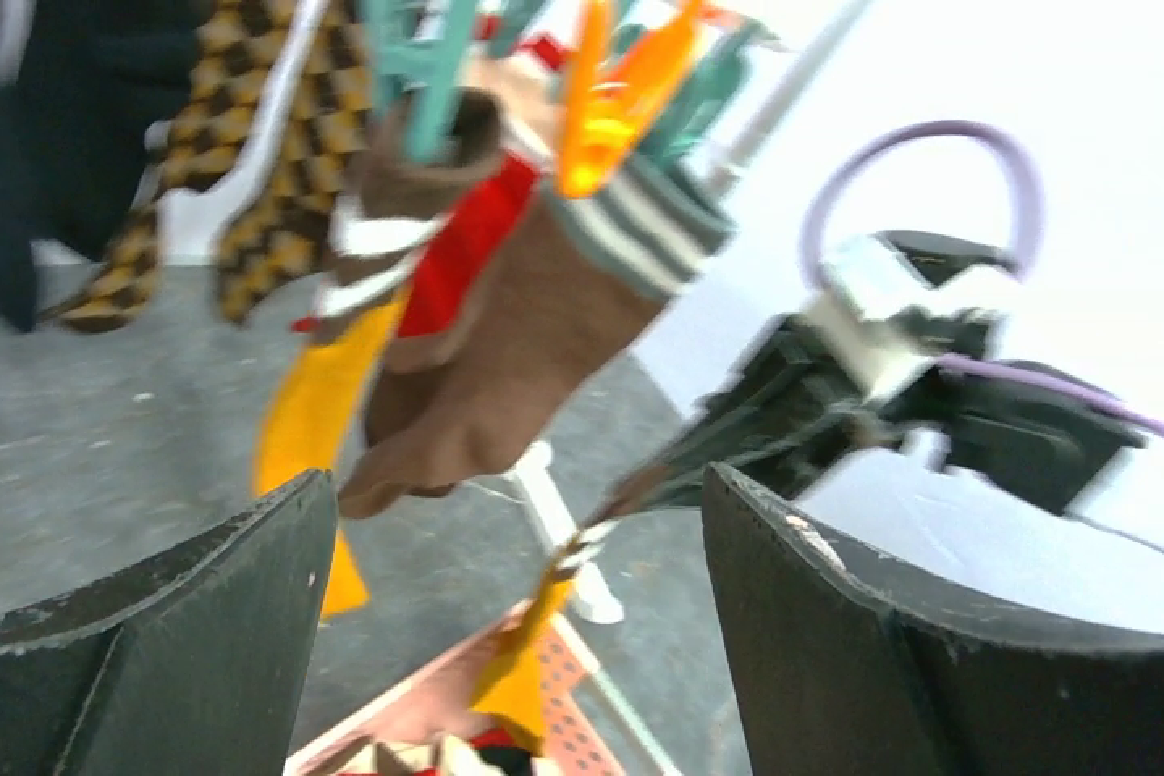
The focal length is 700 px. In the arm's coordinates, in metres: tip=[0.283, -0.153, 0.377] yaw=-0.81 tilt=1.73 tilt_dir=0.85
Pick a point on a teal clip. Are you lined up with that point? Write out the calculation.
Teal clip: at (416, 65)
Where the gripper would land if lowered straight down: below the image
Offset right in the image ≈ -0.051 m
Offset up in the image ≈ 0.070 m
Image right, in the arm's axes = (cos(yaw), sin(yaw)) = (cos(-0.81), sin(-0.81)) = (0.689, -0.724)
Image up, in the arm's axes = (-sin(yaw), cos(yaw)) = (0.724, 0.689)
Move = offset right * image right + offset up * image up = -0.051 * (0.689, -0.724) + 0.070 * (0.724, 0.689) = (0.016, 0.085) m
Target = tip + move = (0.283, -0.153) + (0.016, 0.085) = (0.299, -0.068) m
Distance to move = sqrt(0.016^2 + 0.085^2) = 0.086 m
Lined up (within 0.02 m)? 0.086 >= 0.02, so no
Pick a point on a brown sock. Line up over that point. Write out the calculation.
Brown sock: at (244, 31)
Where the gripper would land if lowered straight down: below the image
Offset right in the image ≈ -0.145 m
Offset up in the image ≈ 0.341 m
Image right, in the arm's axes = (cos(yaw), sin(yaw)) = (cos(-0.81), sin(-0.81)) = (0.689, -0.724)
Image up, in the arm's axes = (-sin(yaw), cos(yaw)) = (0.724, 0.689)
Move = offset right * image right + offset up * image up = -0.145 * (0.689, -0.724) + 0.341 * (0.724, 0.689) = (0.147, 0.340) m
Target = tip + move = (0.283, -0.153) + (0.147, 0.340) = (0.430, 0.187) m
Distance to move = sqrt(0.147^2 + 0.340^2) = 0.370 m
Lined up before moving (within 0.02 m)? 0.370 >= 0.02, so no
